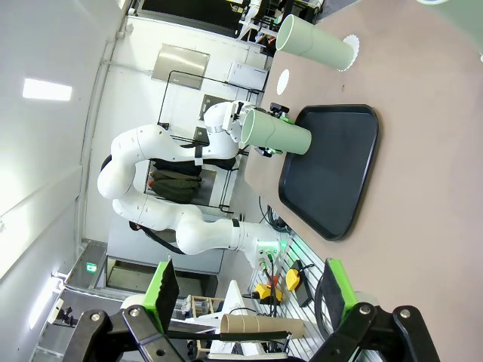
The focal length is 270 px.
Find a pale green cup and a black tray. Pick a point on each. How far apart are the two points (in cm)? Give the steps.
Pale green cup: at (264, 130), depth ≈ 62.0 cm
Black tray: at (321, 186), depth ≈ 57.8 cm
Offset in the image plane ≈ 17.7 cm
Depth offset = 62.0 - 57.8 = 4.2 cm
Straight-line distance = sqrt(offset in the image plane^2 + depth offset^2) = sqrt(17.7^2 + 4.2^2) = 18.2 cm
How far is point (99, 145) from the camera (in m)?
4.020
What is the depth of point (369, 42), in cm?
46.9
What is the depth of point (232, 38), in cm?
405.9
